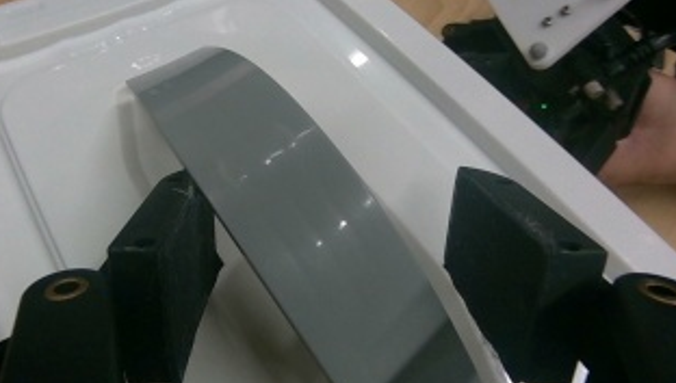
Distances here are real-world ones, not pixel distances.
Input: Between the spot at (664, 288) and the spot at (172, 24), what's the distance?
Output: 15.0 cm
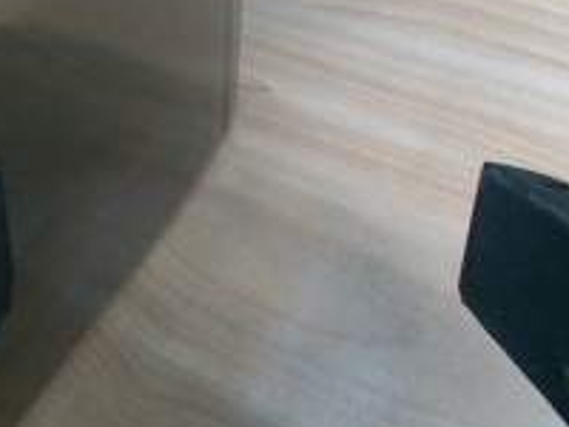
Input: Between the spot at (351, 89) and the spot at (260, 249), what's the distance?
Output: 6.9 cm
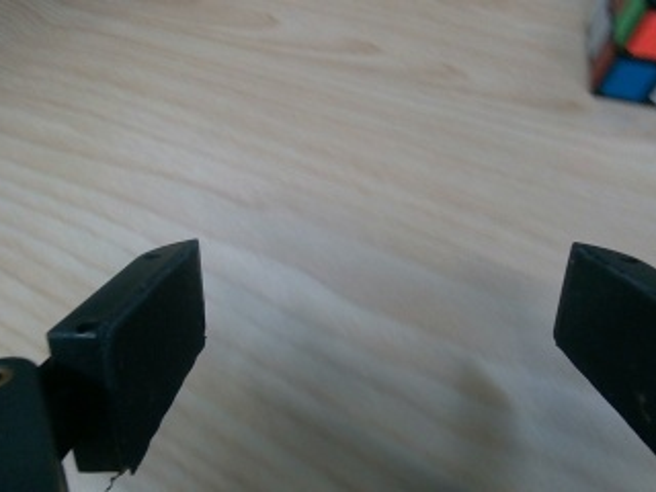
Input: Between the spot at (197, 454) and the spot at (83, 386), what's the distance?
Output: 5.3 cm
